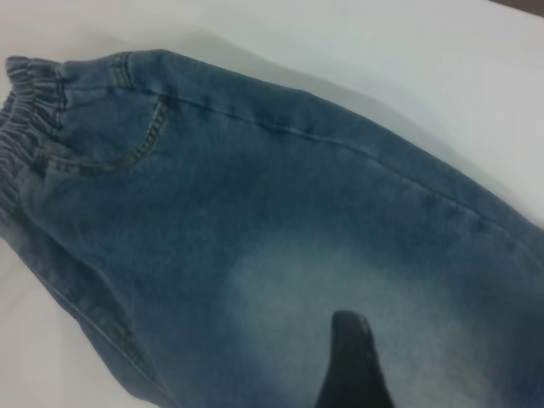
The surface at (209, 385) sits 337mm from the camera.
Of the surface at (112, 68) and the surface at (497, 185), the one farther from the camera is the surface at (112, 68).
The distance between the lens and the surface at (291, 142) is 356mm.
The estimated depth of the surface at (205, 87) from the camera is 377mm.
distance from the surface at (178, 380) to the surface at (209, 385) is roughly 25mm
The surface at (489, 53) sits 338mm from the camera.
